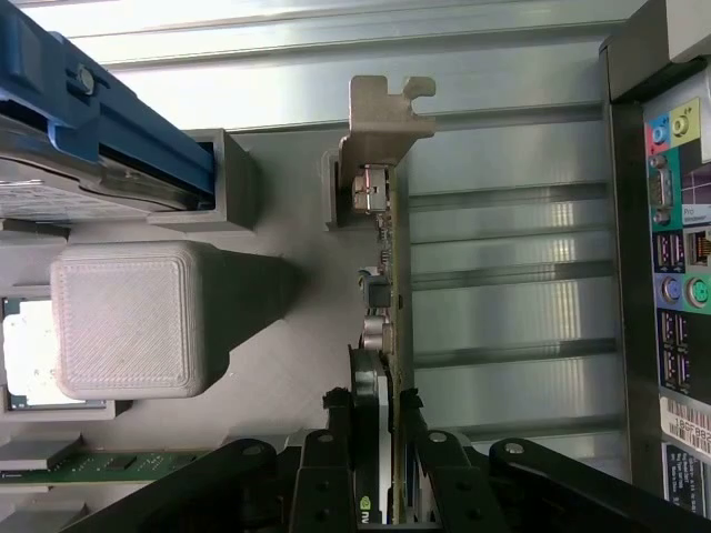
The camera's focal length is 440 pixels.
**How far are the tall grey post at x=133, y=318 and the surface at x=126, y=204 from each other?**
94 millimeters

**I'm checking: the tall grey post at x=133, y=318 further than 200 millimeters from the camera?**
No

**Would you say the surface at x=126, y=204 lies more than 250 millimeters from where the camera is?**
No

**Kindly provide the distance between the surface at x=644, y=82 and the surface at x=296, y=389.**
208 millimeters

